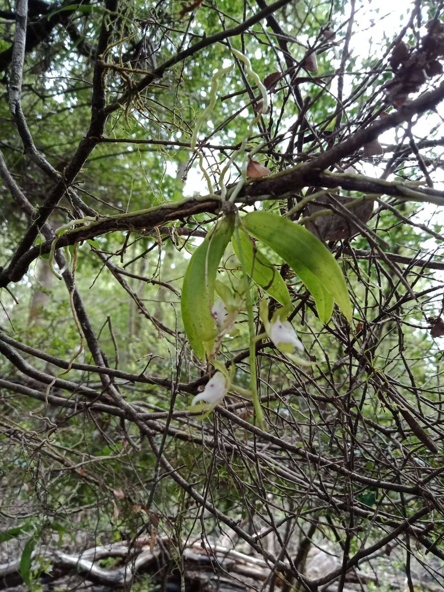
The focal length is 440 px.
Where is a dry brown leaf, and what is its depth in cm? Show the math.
Pixel: (335, 219)
Endpoints: (305, 224), (372, 211)
Apparent span = sqrt((372 - 305)^2 + (224 - 211)^2) = 68 px
Actual span: about 4.4 cm
Depth = focal length * actual span / apparent span = 440 * 4.4 / 68 = 28.5 cm
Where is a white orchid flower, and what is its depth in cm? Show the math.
Pixel: (216, 390)
Endpoints: (194, 411), (233, 372)
Apparent span = sqrt((233 - 194)^2 + (411 - 372)^2) = 55 px
Actual span: about 2.9 cm
Depth = focal length * actual span / apparent span = 440 * 2.9 / 55 = 23.2 cm
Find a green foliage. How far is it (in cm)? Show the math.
Pixel: (304, 260)
Endpoints: (258, 211), (350, 321)
Apparent span = sqrt((350 - 258)^2 + (321 - 211)^2) = 143 px
Actual span: about 8.4 cm
Depth = focal length * actual span / apparent span = 440 * 8.4 / 143 = 25.8 cm
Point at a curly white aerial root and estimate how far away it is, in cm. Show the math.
Pixel: (247, 134)
Endpoints: (232, 202), (246, 56)
Apparent span = sqrt((246 - 232)^2 + (202 - 56)^2) = 147 px
Actual span: about 8.7 cm
Depth = focal length * actual span / apparent span = 440 * 8.7 / 147 = 26.0 cm
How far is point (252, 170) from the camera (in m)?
0.267
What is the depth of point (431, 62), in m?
0.246
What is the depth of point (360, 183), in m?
0.234
